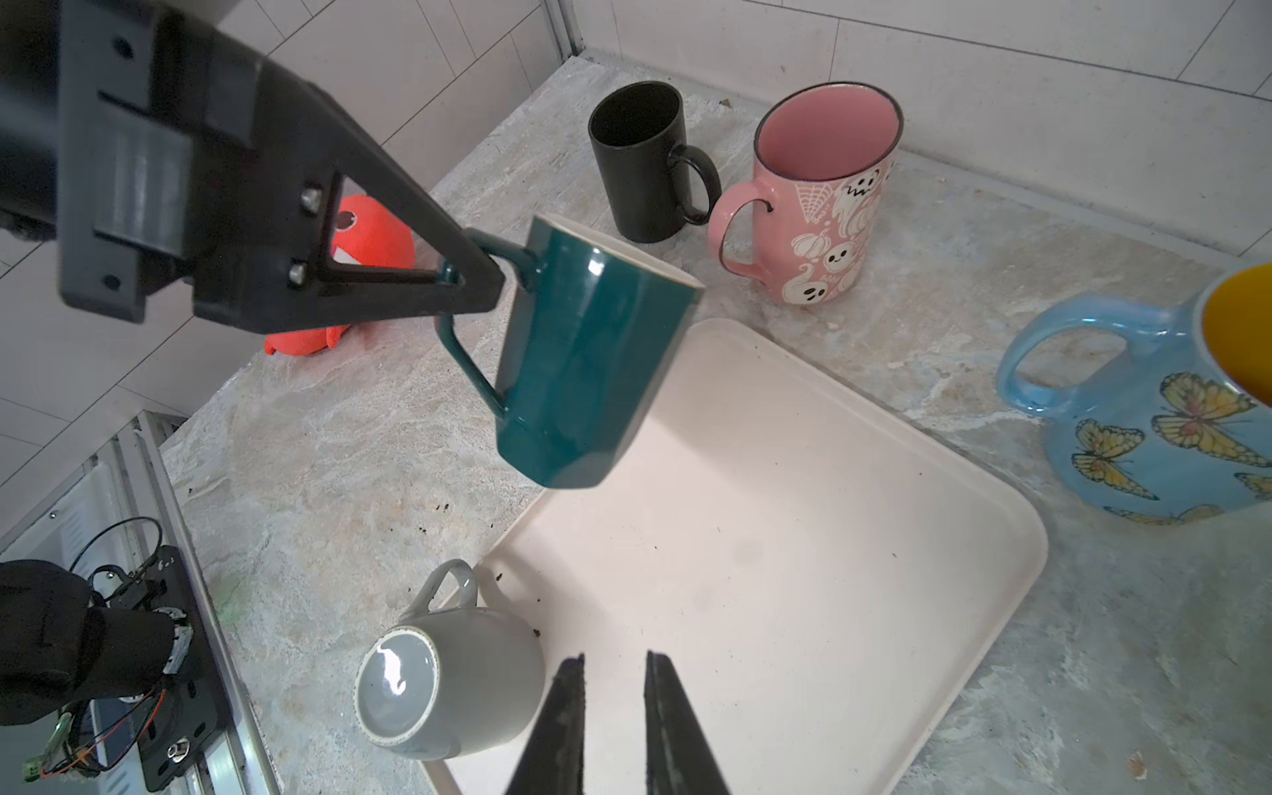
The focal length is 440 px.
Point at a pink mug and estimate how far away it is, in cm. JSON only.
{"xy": [828, 136], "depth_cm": 31.7}
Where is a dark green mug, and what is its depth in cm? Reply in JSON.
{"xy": [603, 305], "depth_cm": 18.3}
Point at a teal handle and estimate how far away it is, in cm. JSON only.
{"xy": [523, 258], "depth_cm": 18.8}
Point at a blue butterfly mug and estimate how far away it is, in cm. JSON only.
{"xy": [1137, 462], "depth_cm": 23.1}
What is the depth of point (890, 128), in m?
0.28
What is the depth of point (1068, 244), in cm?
34.2
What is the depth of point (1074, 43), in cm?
30.2
